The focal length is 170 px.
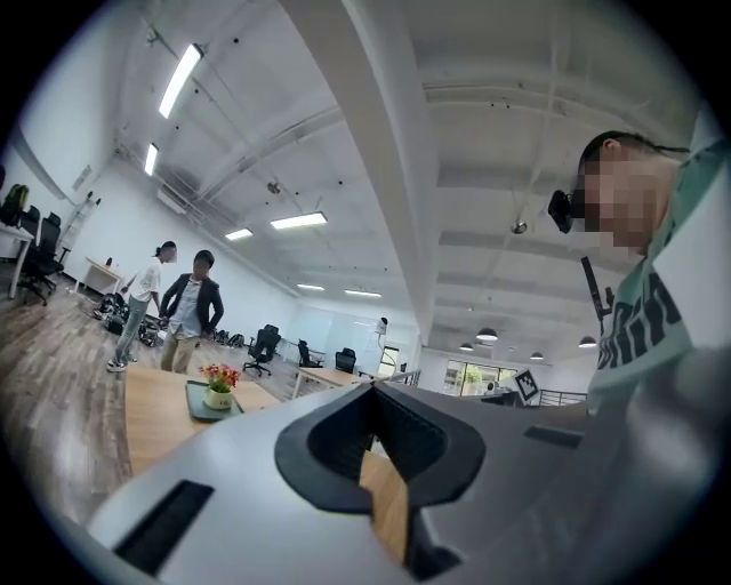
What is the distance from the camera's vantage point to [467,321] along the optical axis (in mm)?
5886

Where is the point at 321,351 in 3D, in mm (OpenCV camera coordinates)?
(-1603, 1912, 5682)

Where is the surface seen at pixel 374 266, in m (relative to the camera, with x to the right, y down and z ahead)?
(0.175, -0.861, 5.042)

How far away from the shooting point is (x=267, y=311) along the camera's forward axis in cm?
596.2

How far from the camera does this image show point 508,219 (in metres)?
2.270

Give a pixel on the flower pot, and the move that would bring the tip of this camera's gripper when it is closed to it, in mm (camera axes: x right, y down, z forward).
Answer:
(218, 391), offset (-642, 352, 430)

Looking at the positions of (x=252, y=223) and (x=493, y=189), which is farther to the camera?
(x=252, y=223)

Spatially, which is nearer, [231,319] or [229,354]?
[229,354]

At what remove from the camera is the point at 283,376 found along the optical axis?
3829 millimetres

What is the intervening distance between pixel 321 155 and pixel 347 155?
0.422m

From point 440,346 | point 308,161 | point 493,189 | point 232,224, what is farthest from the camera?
point 440,346

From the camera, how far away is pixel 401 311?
5.973 meters

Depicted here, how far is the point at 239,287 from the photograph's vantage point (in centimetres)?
492.5

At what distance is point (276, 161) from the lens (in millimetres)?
2304

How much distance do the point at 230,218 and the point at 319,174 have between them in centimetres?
353.2

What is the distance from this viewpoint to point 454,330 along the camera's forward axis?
6.034 m

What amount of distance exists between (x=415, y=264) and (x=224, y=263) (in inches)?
220.63

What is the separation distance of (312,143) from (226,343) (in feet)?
19.021
